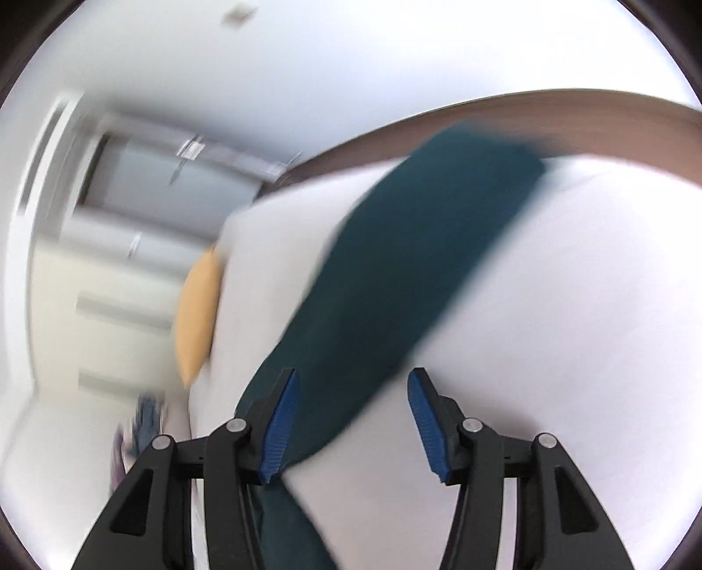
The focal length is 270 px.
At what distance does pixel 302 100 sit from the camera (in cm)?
116.5

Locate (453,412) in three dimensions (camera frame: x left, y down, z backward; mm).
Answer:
(-37, 38, -84)

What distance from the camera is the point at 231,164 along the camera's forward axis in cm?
195.4

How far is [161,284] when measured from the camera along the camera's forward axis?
1874 millimetres

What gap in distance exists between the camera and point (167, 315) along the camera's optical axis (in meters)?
1.940

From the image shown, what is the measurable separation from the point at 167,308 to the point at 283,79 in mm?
1948

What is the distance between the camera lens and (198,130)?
5.306ft

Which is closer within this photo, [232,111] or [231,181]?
[232,111]

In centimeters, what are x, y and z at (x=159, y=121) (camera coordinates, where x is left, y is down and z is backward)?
(161.6, -155.6, -145.6)

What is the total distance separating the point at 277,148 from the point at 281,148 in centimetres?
4.4

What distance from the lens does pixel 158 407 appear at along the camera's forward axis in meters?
1.250

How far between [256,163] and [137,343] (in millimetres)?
1905

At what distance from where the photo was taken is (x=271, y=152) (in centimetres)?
183.6

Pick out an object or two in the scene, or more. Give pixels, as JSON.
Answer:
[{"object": "long green sleeve", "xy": [395, 263]}, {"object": "sheet", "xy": [549, 307]}]

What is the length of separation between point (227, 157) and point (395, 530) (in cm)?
253.0

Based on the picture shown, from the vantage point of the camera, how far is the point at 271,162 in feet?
6.561

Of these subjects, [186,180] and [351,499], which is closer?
[351,499]

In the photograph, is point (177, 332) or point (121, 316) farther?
point (121, 316)
